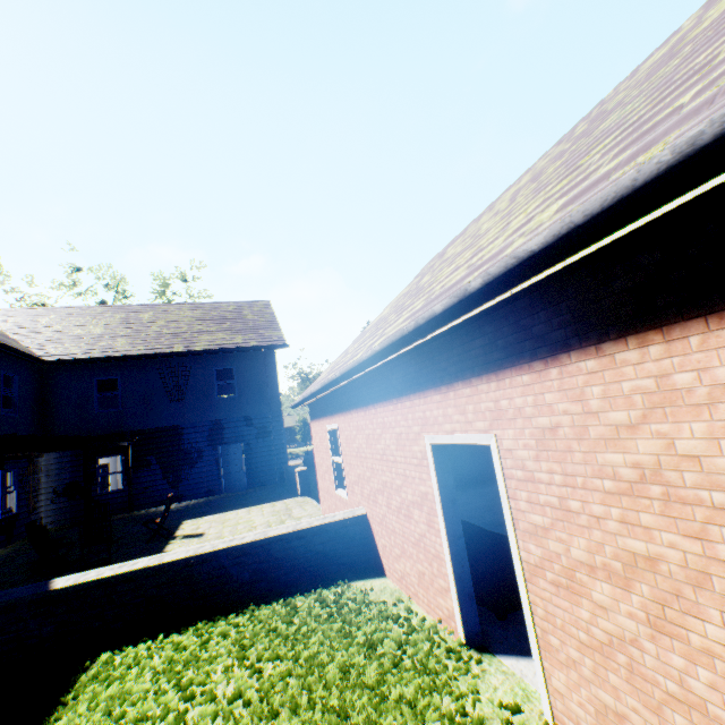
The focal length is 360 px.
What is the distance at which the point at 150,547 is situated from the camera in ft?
30.8

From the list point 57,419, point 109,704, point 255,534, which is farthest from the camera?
point 57,419

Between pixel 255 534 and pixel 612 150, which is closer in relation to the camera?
pixel 612 150

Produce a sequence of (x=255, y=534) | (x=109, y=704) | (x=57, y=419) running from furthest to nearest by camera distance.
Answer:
1. (x=57, y=419)
2. (x=255, y=534)
3. (x=109, y=704)

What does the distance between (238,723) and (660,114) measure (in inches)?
214

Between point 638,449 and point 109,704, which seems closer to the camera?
point 638,449

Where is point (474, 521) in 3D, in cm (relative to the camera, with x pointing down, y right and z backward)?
(351, 246, -800)

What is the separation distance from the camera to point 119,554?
917 cm

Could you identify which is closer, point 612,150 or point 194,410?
point 612,150

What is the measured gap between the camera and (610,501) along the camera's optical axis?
216 centimetres

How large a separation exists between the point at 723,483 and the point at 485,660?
3.15m

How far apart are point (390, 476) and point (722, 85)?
488 cm

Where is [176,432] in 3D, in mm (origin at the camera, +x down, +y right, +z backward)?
(3258, -8715, -16953)

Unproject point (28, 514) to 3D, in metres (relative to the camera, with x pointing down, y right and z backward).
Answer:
(5.80, -12.70, -13.80)

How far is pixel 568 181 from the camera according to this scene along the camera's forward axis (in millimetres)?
2811

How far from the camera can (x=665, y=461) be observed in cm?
186

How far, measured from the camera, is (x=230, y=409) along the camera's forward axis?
17.9 meters

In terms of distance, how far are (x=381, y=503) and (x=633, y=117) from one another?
541 centimetres

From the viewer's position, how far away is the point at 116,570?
5266 millimetres

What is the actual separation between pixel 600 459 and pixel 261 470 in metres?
17.5

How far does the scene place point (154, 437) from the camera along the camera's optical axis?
655 inches

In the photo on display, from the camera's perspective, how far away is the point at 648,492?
6.40ft

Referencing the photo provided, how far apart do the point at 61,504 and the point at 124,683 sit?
49.8 ft
